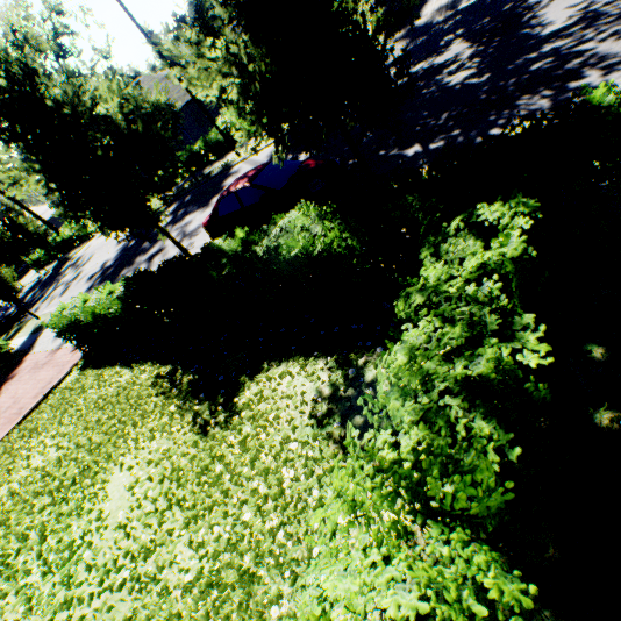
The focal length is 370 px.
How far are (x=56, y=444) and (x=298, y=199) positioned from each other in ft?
27.9

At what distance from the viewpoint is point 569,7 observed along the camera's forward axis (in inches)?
382

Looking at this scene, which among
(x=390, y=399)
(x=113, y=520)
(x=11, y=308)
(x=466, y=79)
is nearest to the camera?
(x=390, y=399)

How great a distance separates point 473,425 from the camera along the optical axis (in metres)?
2.18

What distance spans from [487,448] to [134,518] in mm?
5524

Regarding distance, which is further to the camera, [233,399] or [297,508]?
[233,399]

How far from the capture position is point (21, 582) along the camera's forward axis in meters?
5.85

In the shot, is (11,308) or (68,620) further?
(11,308)

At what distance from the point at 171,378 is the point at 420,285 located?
22.5 ft

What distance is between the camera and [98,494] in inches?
256

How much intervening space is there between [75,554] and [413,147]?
35.8 ft

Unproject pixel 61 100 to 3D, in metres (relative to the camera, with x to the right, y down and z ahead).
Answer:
(-6.50, -5.48, 10.08)

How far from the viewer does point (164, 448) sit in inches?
258

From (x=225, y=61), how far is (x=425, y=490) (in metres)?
6.39

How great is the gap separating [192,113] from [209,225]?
3406 cm

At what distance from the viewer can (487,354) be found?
2.42 metres

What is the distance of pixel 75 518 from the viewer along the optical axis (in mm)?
6426

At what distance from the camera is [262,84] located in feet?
18.0

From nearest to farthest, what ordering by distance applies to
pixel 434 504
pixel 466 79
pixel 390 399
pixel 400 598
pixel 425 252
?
pixel 400 598 → pixel 390 399 → pixel 434 504 → pixel 425 252 → pixel 466 79

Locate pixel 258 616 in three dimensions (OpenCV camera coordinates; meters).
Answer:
(-0.47, 2.87, 3.45)

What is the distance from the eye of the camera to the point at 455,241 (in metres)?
3.73

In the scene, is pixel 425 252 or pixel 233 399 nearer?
pixel 425 252

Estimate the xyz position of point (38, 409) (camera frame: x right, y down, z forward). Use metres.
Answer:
(-8.70, 3.22, 12.26)
